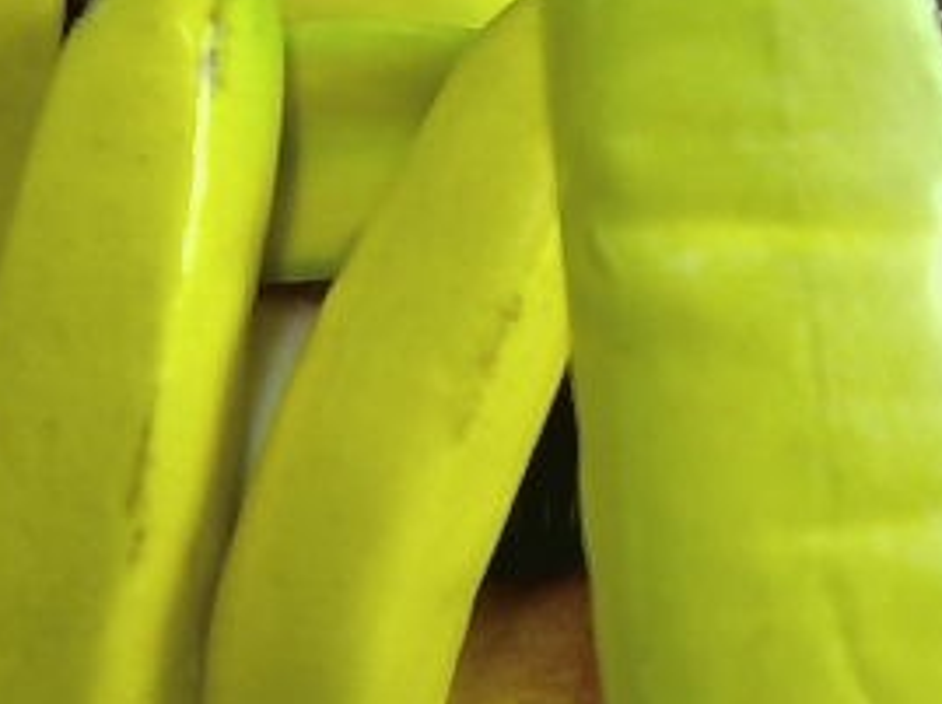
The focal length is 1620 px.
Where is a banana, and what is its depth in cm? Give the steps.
Location: (425, 376)
Edge pixels: (274, 421), (512, 493)
Span in the image = √((512 − 274)² + (493 − 421)²) = 249 px
True span ≈ 4.0 cm
Depth = focal length × true span / span in the image = 1620 × 4.0 / 249 = 26.0 cm
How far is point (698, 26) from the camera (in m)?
0.12
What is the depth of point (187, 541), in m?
0.26
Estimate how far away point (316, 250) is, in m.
0.30
